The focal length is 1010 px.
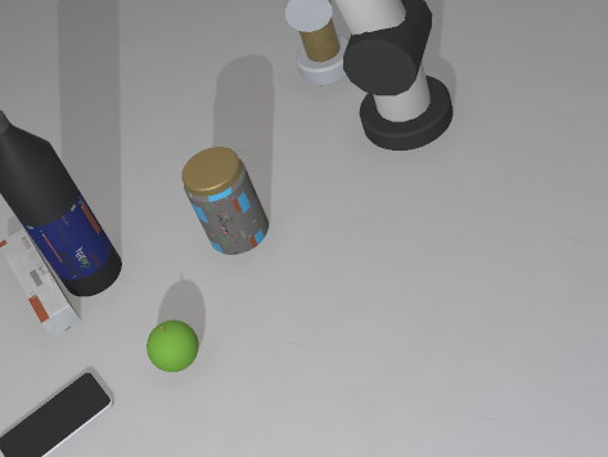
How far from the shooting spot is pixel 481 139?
4.705 feet

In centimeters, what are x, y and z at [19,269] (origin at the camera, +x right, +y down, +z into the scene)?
(-40.9, 5.9, 144.9)

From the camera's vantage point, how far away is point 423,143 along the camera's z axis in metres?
1.447

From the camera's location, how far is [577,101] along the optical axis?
1434 millimetres

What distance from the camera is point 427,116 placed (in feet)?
4.734

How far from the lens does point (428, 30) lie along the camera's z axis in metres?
1.395

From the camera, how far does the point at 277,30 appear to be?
173.3 cm

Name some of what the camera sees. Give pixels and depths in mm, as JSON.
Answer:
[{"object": "bottle", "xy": [50, 207], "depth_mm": 1305}, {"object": "jar", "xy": [225, 200], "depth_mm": 1326}, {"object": "box", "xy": [39, 283], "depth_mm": 1419}, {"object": "phone", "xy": [54, 424], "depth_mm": 1291}]

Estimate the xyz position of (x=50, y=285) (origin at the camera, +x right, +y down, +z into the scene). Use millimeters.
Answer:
(-355, 79, 1412)

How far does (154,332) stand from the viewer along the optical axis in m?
1.279

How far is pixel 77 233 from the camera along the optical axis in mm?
1353

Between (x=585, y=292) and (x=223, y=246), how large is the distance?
488 millimetres
